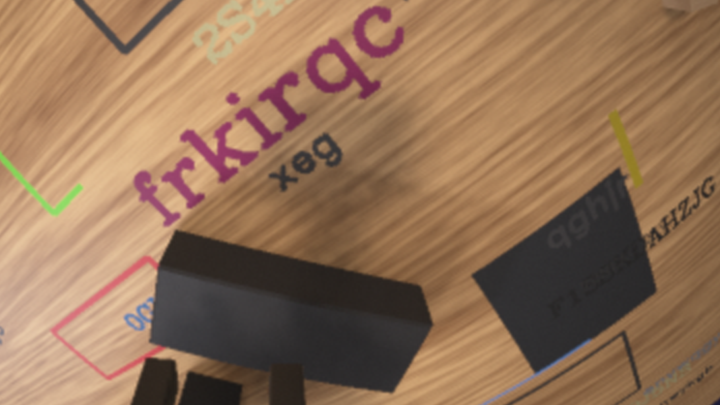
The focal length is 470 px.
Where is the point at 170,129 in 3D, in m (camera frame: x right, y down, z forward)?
(-0.080, -0.031, 0.184)

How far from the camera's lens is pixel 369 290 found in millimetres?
213

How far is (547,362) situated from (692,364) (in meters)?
0.164

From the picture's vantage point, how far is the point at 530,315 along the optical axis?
252mm

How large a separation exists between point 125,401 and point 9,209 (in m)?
0.149

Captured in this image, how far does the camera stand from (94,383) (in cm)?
25.0

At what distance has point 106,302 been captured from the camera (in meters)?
0.222

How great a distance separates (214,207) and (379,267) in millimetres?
84

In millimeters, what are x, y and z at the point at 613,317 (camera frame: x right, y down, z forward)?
(164, 72, 264)

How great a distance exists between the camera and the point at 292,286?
0.197 m

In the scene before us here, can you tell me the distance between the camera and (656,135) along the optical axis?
211 millimetres

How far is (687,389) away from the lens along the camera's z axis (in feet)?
1.061

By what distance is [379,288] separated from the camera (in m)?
0.218
